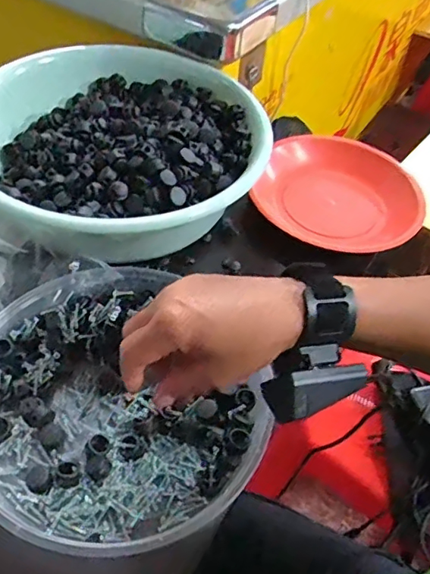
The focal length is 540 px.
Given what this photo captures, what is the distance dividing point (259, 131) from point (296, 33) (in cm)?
26.1

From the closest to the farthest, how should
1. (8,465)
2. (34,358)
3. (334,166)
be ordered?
(8,465) → (34,358) → (334,166)

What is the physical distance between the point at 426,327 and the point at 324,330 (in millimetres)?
74

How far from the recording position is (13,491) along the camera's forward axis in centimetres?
37.5

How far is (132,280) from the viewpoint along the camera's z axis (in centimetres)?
49.7

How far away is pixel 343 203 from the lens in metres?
0.633

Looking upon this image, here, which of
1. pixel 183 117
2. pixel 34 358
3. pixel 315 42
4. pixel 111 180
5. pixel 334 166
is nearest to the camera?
pixel 34 358

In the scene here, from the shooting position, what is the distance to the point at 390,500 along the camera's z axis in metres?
0.688

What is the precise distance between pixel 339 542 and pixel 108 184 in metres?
0.451

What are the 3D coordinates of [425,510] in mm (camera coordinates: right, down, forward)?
(265, 282, 676)

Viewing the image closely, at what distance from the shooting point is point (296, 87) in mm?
1139

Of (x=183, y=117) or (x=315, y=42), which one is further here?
(x=315, y=42)

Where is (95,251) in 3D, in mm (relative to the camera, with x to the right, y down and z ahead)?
(-111, -33, 495)

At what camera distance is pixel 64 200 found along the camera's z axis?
0.488 m

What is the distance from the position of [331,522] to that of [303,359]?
965mm

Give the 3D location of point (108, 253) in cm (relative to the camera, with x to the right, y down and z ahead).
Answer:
(-9.9, -3.1, 50.2)

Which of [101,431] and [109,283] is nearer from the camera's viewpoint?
[101,431]

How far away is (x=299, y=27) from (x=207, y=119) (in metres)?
0.254

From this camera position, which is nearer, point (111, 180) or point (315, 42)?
point (111, 180)

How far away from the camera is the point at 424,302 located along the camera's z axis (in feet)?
1.177

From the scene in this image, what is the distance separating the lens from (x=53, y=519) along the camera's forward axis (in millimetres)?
362

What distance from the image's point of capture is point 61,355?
440mm

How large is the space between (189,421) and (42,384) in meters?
0.121
